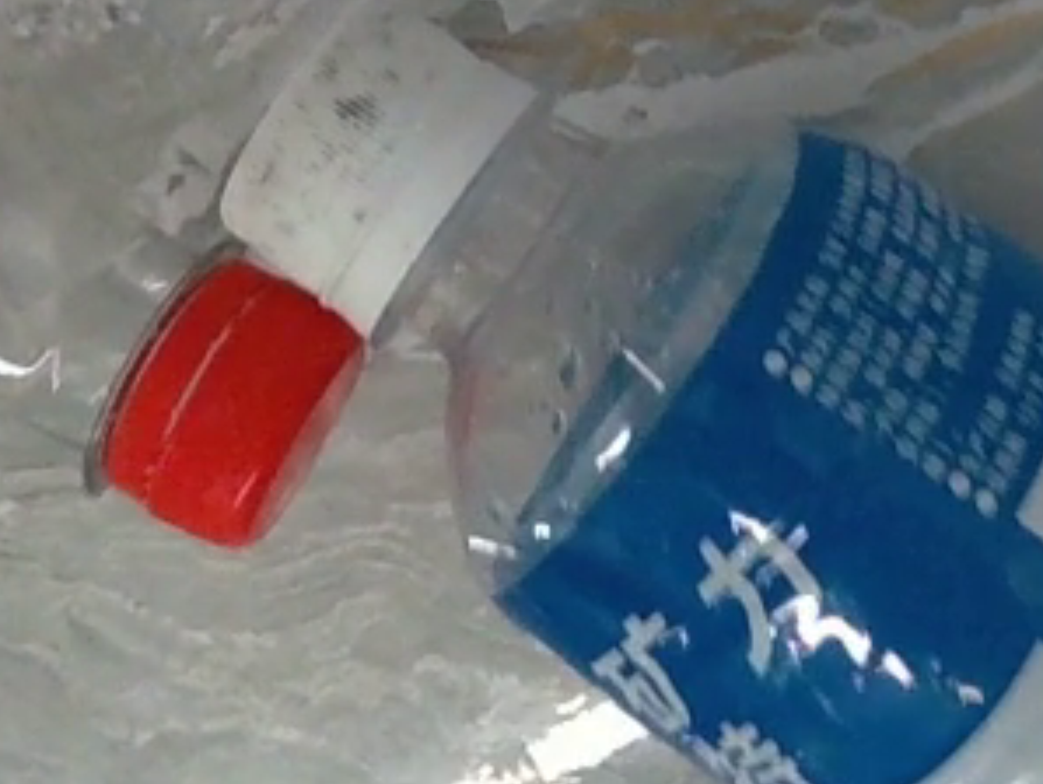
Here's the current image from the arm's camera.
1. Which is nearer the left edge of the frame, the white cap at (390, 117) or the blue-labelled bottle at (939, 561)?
the white cap
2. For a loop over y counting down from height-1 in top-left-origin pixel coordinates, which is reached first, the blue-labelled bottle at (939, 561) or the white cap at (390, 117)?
the blue-labelled bottle
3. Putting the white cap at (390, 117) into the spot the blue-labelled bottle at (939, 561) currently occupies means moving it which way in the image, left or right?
right
